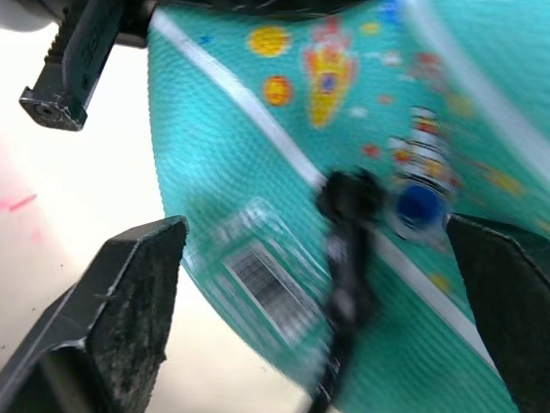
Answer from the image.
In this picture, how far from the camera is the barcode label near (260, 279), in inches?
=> 4.9 in
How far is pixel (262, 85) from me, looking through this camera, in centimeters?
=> 12.2 cm
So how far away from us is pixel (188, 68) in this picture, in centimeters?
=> 12.5 cm
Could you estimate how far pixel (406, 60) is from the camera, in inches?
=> 4.0 in
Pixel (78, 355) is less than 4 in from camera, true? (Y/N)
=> Y
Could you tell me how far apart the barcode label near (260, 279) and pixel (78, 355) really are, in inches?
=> 2.9 in
